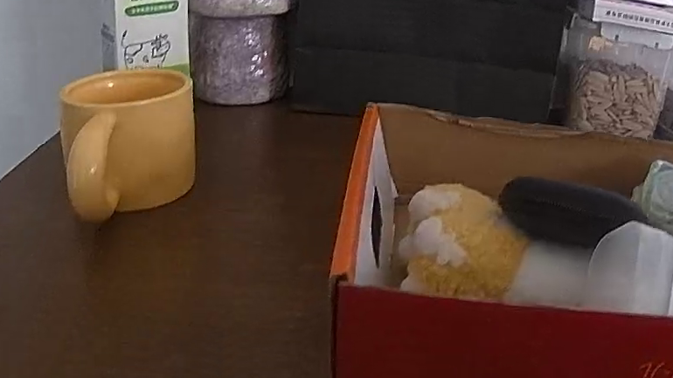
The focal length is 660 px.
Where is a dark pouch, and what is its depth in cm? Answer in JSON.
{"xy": [568, 208], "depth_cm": 29.1}
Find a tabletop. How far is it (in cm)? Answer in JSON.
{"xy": [52, 347], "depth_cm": 28.8}
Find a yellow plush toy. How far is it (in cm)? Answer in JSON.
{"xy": [454, 243], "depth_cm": 29.4}
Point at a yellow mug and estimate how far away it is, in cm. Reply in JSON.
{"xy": [131, 151], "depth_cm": 39.1}
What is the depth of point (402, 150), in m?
0.436
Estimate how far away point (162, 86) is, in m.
0.449
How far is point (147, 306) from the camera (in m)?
0.327
